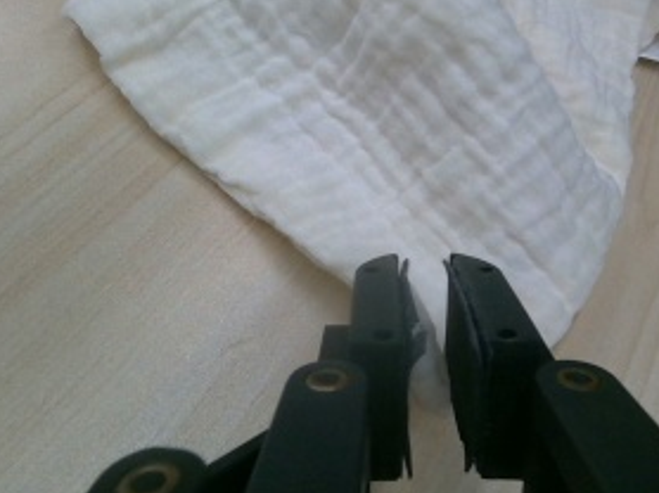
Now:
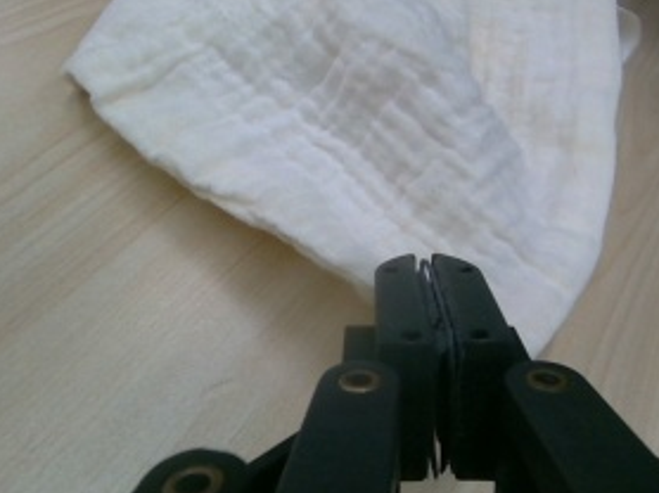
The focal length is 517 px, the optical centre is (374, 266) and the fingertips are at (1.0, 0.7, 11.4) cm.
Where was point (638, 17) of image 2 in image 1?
out of view
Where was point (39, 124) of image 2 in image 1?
[43, 72]
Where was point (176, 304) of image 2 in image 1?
[192, 259]
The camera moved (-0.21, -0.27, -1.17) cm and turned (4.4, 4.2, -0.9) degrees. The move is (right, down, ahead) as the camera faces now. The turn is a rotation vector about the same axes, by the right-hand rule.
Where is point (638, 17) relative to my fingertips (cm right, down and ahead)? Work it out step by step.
In image 1: out of view, so can't triangulate
Depth ≈ 28.9 cm
Right of the camera ≈ 14.9 cm
Down from the camera ≈ -14.1 cm
From the fingertips = (right, down, depth) - fingertips = (14.9, -14.1, 28.9) - (1.0, 0.7, 11.4) = (13.9, -14.8, 17.5) cm
Would the fingertips close on that exact spot? no
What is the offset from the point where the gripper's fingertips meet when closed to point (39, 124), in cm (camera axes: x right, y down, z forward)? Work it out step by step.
In image 1: (43, 72)
Lens distortion: small
Without the rotation = (43, 72) rotated by (-4.4, -4.2, 0.9) degrees = (0, 102)
Parallax in x = 0 - 39 = -39 px
Pixels from centre = 0 - 374 = -374 px
Depth = (focal length · move right - pixels from centre · move ahead) / parallax = (517 · (-0.21) - (-374) · (-1.17)) / (-39) = (-108.57 - 437.58) / (-39) = -546.15 / (-39) = 14.0 cm
Right of the camera = (x - centre x) · depth / focal length = (39 - 374) · 14.0 / 517 = -9.1 cm
Down from the camera = (y - centre y) · depth / focal length = (124 - 266) · 14.0 / 517 = -3.8 cm
From the fingertips = (right, down, depth) - fingertips = (-9.1, -3.8, 14.0) - (1.0, 0.7, 11.4) = (-10.1, -4.5, 2.6) cm
Would the fingertips close on that exact spot? no
